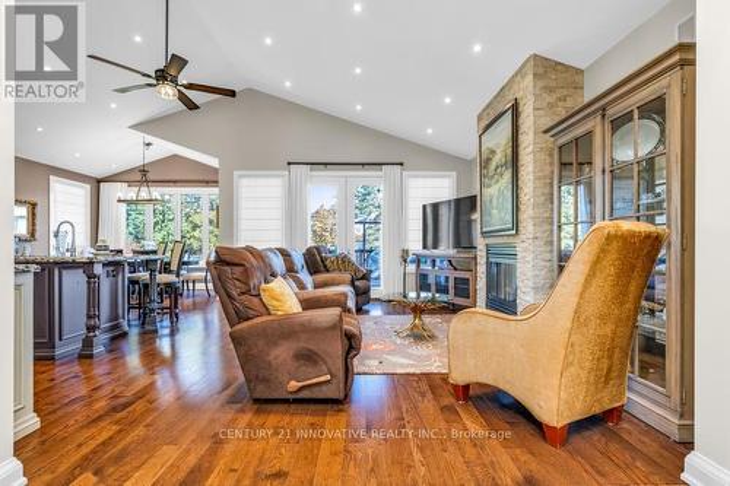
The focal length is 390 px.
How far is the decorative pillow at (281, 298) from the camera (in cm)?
258.6
